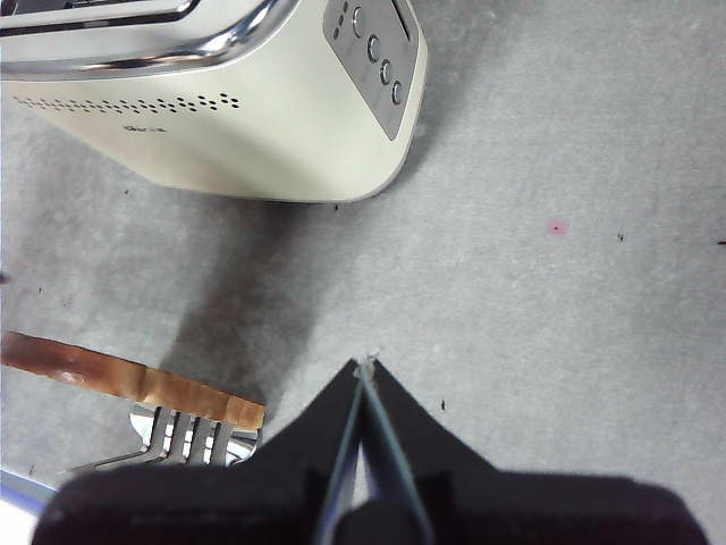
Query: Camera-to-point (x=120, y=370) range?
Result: 25.0 cm
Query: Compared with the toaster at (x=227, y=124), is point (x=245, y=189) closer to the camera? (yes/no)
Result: No
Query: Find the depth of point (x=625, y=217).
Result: 31.4 cm
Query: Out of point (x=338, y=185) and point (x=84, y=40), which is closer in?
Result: Point (x=84, y=40)
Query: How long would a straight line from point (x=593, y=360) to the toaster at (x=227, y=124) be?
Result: 24.4 cm
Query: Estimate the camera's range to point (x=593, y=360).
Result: 29.8 cm
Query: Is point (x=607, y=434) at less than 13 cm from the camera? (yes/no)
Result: No
